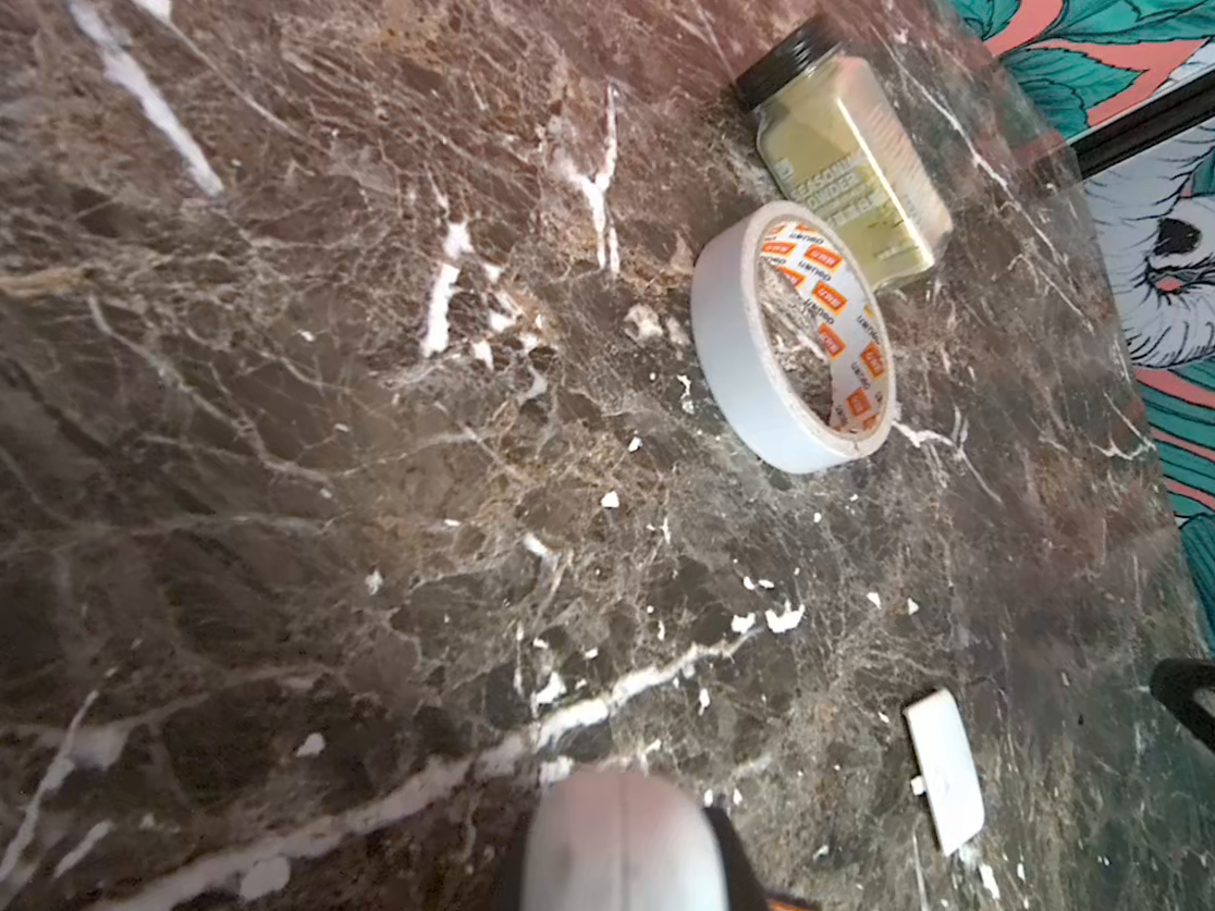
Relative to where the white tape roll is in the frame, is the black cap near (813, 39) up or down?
up
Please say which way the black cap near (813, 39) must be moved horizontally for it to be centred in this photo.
left
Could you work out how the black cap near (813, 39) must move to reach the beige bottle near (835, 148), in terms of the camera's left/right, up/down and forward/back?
10 millimeters to the right / 38 millimeters down / 5 millimeters forward
